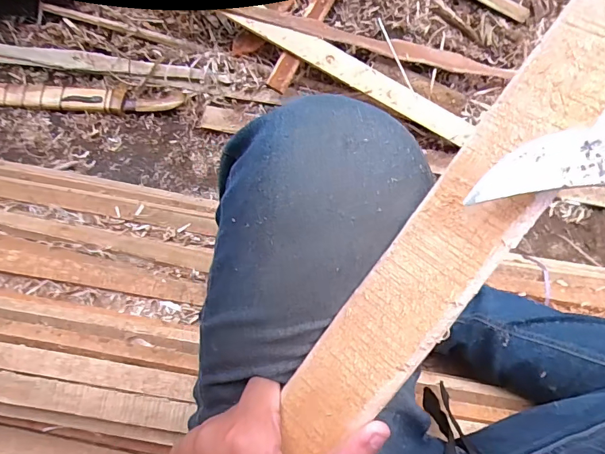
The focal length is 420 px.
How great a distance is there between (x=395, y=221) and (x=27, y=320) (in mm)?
518

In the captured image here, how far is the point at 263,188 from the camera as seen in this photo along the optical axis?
0.222m

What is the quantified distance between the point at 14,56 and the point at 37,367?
87.0 cm

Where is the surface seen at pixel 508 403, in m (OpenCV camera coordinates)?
(0.265, 0.227, 0.546)

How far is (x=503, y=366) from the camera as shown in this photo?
0.530 metres

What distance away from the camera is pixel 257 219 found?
0.225 meters

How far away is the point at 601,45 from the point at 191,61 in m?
0.934

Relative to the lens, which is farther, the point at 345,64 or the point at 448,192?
the point at 345,64

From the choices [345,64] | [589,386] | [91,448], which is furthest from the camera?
[345,64]

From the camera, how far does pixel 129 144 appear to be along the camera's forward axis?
0.964 meters

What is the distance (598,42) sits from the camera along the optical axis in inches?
7.13

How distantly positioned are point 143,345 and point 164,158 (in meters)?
0.545

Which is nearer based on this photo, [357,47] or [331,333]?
[331,333]

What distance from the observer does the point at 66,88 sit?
3.258 feet

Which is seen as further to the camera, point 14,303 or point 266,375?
point 14,303

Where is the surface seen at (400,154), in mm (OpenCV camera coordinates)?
(50, -37, 215)

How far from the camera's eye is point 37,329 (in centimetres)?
51.5

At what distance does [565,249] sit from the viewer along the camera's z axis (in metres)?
0.910

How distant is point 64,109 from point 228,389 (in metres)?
0.952

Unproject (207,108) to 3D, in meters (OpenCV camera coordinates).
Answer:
(-0.225, -0.279, 0.990)

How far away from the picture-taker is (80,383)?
0.489m

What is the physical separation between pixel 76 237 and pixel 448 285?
641 mm

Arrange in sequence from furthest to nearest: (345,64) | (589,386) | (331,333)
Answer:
1. (345,64)
2. (589,386)
3. (331,333)
